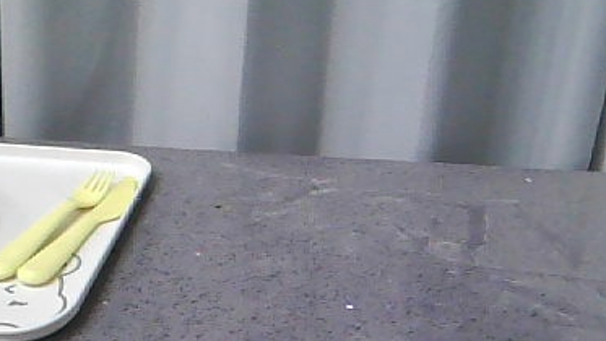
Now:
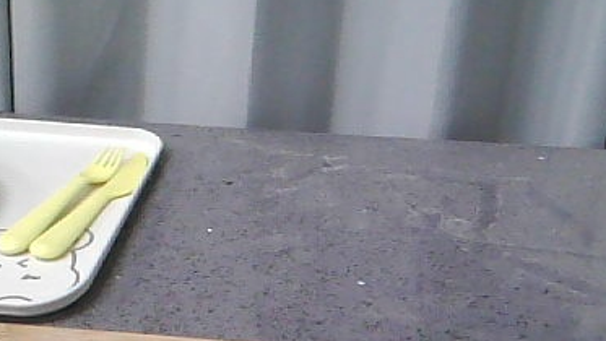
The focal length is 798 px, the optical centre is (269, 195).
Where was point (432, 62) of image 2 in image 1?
[420, 85]
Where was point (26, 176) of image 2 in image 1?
[14, 200]
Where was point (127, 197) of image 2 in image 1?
[115, 221]
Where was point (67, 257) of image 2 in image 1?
[54, 283]
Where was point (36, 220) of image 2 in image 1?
[23, 245]
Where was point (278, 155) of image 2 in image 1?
[267, 178]
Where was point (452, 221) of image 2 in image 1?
[440, 244]
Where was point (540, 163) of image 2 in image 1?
[527, 185]
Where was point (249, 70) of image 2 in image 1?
[238, 93]
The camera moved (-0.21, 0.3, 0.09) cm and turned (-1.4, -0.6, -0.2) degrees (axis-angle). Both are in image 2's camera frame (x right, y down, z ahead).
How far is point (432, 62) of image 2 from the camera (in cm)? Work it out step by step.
Same point in image 1: (420, 85)
Lens distortion: small
With the camera's turn undone = (420, 85) rotated by (1.4, 0.6, 0.2) degrees = (430, 65)
Disparity in y = 65 - 62 = 3 px, too small to triangulate
Depth by eye ≈ 71.7 cm
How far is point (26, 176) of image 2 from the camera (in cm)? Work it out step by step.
Same point in image 1: (14, 200)
Lens distortion: small
With the camera's turn undone = (14, 200) rotated by (1.4, 0.6, 0.2) degrees = (23, 180)
Disparity in y = 180 - 176 = 4 px, too small to triangulate
Depth by eye ≈ 62.1 cm
